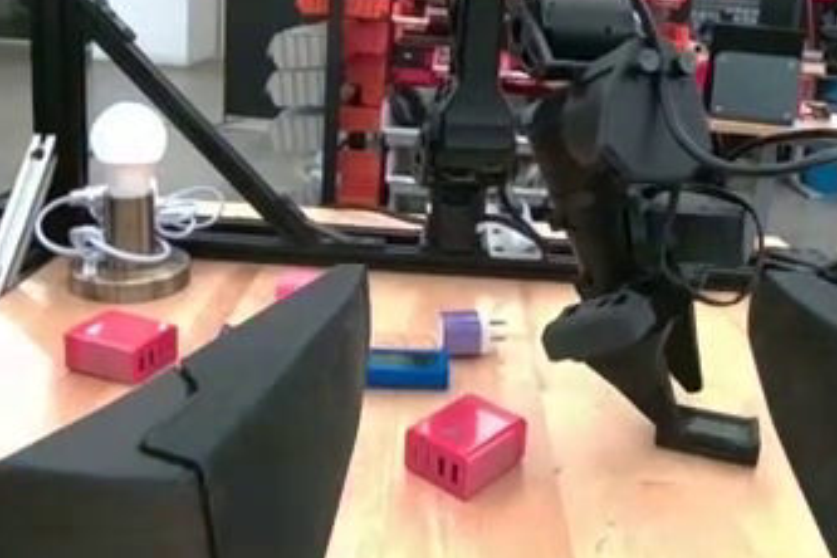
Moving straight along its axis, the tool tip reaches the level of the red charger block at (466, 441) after 26.4 cm.
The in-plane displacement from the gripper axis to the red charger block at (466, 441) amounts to 1.8 cm to the left and 24.2 cm down.
